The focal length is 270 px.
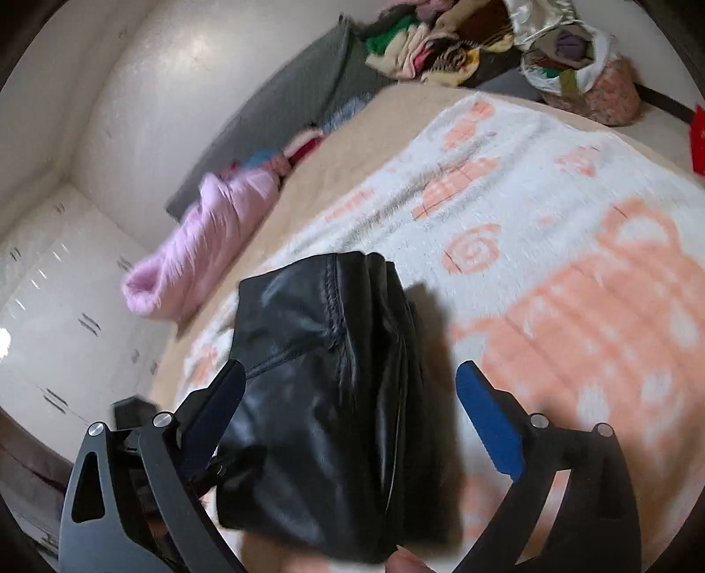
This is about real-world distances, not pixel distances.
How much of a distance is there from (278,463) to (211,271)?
1.044m

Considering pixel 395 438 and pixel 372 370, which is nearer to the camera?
pixel 395 438

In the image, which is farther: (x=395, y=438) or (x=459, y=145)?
(x=459, y=145)

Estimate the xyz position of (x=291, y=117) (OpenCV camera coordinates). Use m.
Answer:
(-0.414, -1.201, 1.573)

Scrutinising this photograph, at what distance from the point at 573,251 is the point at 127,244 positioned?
332.7 cm

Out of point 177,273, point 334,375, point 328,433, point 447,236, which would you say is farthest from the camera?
point 177,273

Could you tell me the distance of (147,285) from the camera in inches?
41.74

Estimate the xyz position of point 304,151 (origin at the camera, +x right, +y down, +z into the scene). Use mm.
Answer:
(-281, -832, 1461)

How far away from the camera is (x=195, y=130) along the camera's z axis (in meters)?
1.691

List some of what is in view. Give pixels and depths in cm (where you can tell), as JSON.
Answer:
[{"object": "jacket", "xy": [326, 397], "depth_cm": 15.9}, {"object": "stuffed bag", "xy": [577, 75]}, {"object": "blanket", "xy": [551, 247], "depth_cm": 18.9}, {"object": "grey headboard", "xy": [282, 102], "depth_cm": 151.4}, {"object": "pink padded garment", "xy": [212, 238], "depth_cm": 98.1}]

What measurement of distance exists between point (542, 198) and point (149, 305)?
1312 mm

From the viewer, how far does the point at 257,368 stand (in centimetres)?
21.5

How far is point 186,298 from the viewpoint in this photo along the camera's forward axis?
1.049 metres

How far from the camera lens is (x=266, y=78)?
149.8 cm

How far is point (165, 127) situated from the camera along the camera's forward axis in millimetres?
1600

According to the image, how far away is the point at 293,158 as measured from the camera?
1462mm

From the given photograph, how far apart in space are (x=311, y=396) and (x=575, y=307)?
0.200 meters

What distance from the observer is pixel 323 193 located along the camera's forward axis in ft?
2.444
